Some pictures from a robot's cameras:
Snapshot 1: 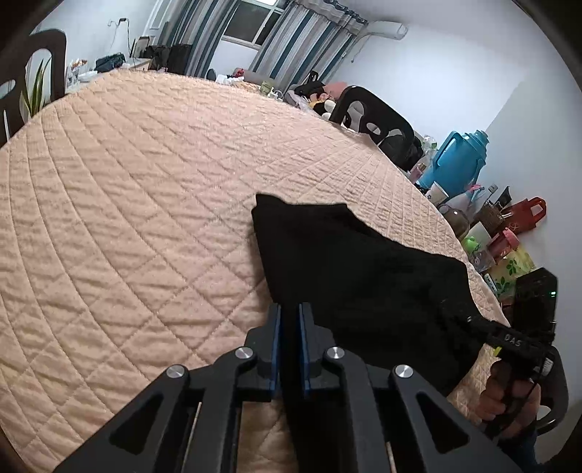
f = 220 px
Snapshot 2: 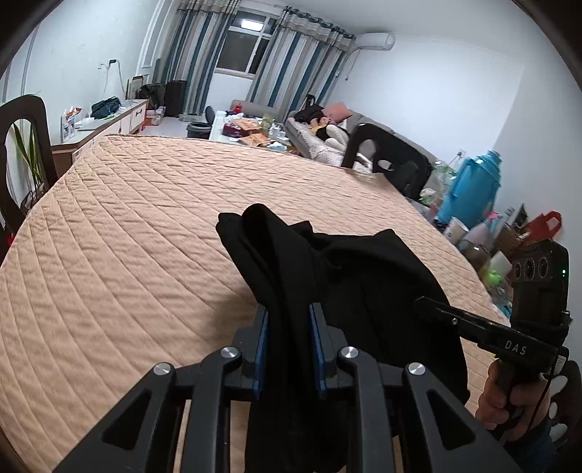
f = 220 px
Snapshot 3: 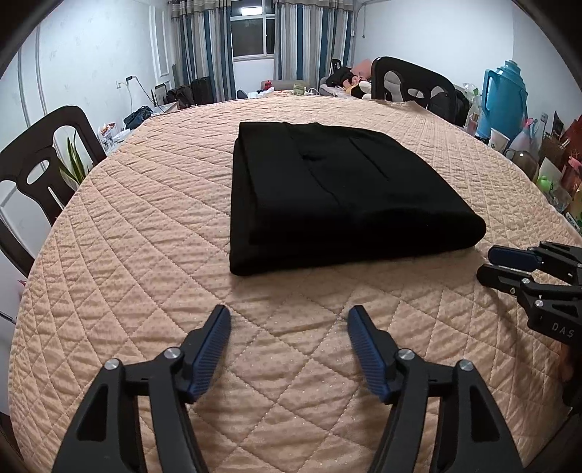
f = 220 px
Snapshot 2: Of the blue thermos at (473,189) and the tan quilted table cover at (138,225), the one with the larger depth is the blue thermos.
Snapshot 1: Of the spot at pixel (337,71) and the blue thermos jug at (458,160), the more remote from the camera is the spot at pixel (337,71).
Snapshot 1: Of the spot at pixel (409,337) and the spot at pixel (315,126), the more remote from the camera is the spot at pixel (315,126).
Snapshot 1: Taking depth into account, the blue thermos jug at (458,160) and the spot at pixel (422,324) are 72.1 centimetres apart.
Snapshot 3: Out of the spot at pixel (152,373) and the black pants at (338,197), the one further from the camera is the black pants at (338,197).
